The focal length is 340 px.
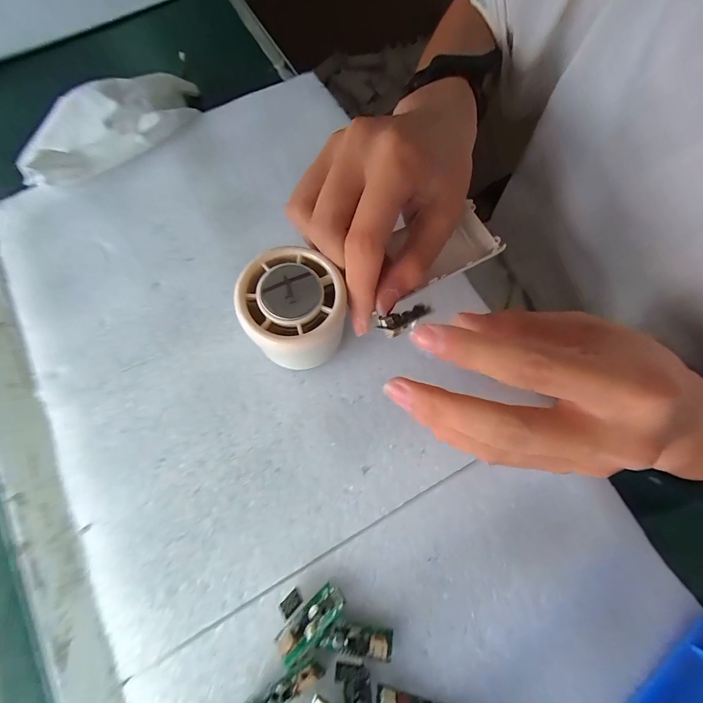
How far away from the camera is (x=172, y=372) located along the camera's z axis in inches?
8.27

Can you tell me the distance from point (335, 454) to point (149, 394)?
0.12m

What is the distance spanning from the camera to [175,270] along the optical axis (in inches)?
9.10

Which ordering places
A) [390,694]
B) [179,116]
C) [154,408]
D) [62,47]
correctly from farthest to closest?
[62,47], [179,116], [154,408], [390,694]

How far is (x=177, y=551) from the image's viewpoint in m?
0.18

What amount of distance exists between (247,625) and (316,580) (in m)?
0.04

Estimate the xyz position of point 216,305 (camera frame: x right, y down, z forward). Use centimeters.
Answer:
(-8.8, -3.0, 22.1)

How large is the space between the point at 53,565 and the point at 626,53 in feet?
1.55

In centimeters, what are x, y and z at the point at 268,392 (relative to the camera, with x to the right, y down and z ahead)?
(-5.0, 2.4, 20.6)

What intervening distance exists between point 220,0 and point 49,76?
0.19 meters

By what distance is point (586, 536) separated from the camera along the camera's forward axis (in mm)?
186

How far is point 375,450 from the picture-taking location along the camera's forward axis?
0.644ft

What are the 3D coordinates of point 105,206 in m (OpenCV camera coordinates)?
(-0.182, -0.108, 0.249)

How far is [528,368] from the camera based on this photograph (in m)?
0.13

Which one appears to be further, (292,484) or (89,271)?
(89,271)

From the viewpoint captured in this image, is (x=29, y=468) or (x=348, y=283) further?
(x=29, y=468)

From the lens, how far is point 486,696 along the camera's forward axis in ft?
0.55

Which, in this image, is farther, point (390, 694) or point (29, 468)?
point (29, 468)

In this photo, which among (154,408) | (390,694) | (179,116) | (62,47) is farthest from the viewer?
(62,47)

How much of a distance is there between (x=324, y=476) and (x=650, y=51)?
312 millimetres

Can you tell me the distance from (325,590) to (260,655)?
4.3cm

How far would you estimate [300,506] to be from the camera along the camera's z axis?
18.9 cm
